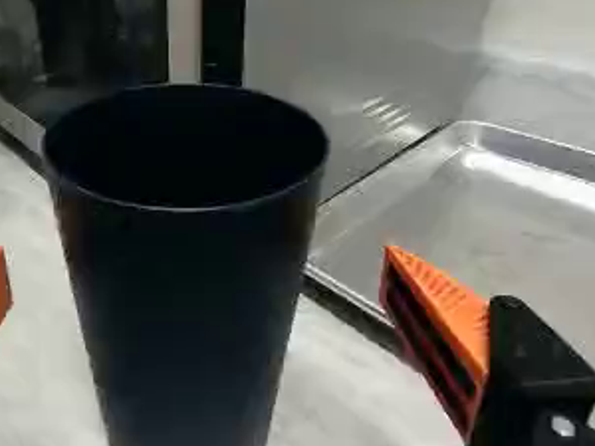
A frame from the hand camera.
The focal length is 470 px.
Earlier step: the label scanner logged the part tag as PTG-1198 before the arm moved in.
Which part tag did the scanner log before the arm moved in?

PTG-1198

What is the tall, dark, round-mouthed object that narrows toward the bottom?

It's a black cup or tumbler-like container.

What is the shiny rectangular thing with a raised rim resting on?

A pale, light-coloured countertop or table.

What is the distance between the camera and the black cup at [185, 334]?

Roughly 5.2 in.

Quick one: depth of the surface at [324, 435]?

Roughly 9.9 in.

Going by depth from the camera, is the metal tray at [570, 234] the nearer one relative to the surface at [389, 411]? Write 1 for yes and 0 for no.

0

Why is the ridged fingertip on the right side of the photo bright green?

It's actually orange, not green.

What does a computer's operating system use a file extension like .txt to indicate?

The type of file

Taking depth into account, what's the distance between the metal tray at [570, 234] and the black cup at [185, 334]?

Roughly 14.5 in.

